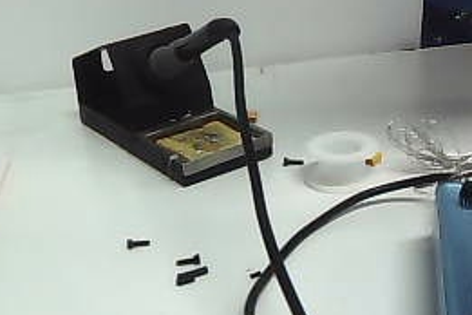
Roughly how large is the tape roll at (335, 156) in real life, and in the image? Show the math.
True span ≈ 3.9 cm
Edges: (306, 159), (368, 159)
Span in pixels = 368 - 306 = 62 px
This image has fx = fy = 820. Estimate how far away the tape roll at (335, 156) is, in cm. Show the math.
Depth = focal length × true span / span in pixels = 820 × 3.9 / 62 = 51.6 cm
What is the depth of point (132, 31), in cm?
76.0
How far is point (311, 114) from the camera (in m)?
0.65
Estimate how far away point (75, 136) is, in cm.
65.5
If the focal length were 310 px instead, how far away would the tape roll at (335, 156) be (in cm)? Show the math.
Depth = focal length × true span / span in pixels = 310 × 3.9 / 62 = 19.5 cm
